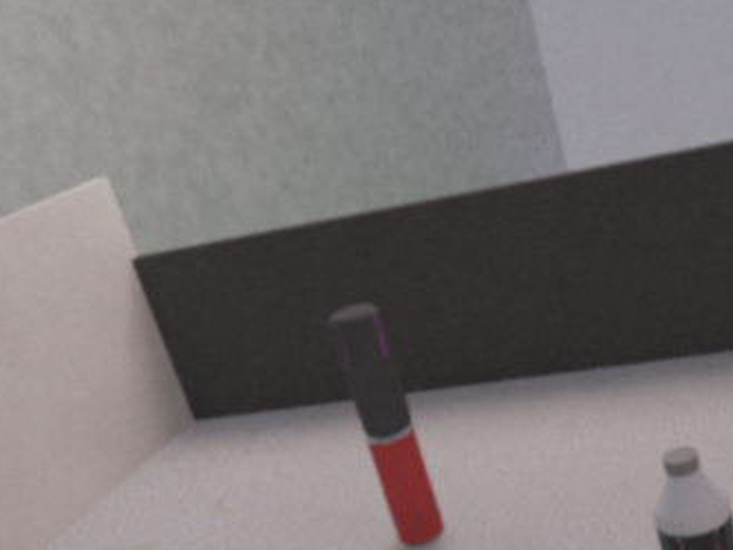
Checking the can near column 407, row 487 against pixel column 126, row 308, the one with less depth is the can near column 407, row 487.
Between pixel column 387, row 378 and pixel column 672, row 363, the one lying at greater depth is pixel column 672, row 363.
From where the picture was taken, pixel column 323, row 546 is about one hundred twenty-five centimetres away.
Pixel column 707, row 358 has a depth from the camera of one hundred forty-four centimetres.
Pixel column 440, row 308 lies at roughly one hundred fifty-nine centimetres from the camera.
